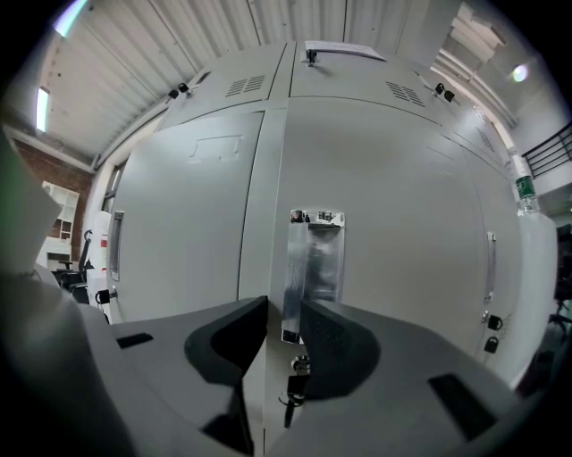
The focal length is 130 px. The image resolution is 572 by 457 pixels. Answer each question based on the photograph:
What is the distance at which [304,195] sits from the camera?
0.119m

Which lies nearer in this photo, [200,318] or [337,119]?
[200,318]

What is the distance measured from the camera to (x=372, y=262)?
107mm

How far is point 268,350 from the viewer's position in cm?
10.6

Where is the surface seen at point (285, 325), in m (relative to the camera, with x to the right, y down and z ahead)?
(0.000, 0.084, 0.105)

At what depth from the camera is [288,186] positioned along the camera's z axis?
0.123 meters

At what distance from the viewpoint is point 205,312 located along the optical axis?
6.3 cm

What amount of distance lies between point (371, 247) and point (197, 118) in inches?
12.01

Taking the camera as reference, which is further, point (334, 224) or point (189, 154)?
point (189, 154)

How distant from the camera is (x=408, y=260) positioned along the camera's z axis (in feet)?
0.340

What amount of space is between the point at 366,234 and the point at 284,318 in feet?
0.340

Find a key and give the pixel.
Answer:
[295, 380]

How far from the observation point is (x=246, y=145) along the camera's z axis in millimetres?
133

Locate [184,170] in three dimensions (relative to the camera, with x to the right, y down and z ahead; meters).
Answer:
(-0.125, -0.075, 0.137)

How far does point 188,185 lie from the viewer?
0.132 meters

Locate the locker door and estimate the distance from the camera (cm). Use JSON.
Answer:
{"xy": [402, 250], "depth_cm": 10.5}

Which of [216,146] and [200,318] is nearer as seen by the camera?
[200,318]

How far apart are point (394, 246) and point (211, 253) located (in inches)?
6.80

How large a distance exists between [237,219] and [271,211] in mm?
33
